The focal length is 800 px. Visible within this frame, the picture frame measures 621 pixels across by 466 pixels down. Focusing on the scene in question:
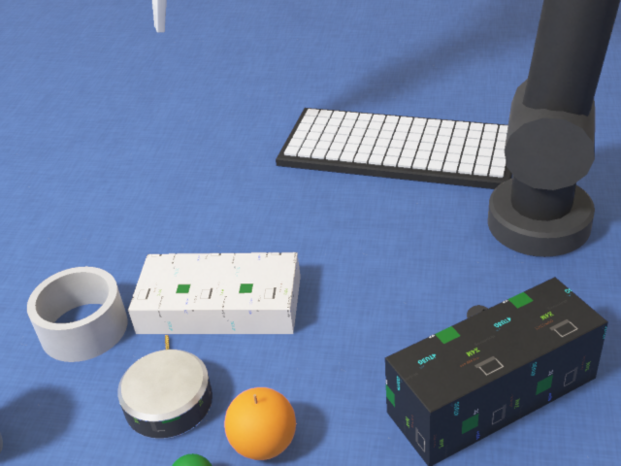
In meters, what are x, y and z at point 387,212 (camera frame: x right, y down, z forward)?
(0.093, -0.025, 0.972)

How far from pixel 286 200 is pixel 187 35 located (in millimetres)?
517

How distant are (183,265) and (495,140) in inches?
17.45

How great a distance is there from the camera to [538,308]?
0.725m

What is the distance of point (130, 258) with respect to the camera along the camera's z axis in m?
0.945

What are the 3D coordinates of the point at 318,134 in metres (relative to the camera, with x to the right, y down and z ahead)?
(0.011, -0.133, 1.084)

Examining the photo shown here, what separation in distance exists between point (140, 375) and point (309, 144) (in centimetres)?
42.9

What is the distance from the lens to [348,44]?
4.306ft

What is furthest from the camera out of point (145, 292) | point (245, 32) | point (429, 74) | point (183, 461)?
point (245, 32)

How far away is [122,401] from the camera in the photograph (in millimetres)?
739

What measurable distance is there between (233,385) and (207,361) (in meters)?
0.044

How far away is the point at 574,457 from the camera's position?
69.4cm

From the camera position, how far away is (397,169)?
39.90 inches

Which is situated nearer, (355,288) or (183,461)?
(183,461)

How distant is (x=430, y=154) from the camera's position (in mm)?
1032

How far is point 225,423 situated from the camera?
2.310ft

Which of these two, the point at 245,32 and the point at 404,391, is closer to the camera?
the point at 404,391

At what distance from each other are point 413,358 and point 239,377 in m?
0.192

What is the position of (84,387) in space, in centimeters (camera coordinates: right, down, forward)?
(-22.4, 15.4, 80.0)

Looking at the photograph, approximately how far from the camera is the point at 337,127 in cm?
109.3

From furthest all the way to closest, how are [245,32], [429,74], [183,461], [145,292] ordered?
[245,32] > [429,74] > [145,292] > [183,461]

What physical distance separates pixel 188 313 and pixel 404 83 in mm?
553
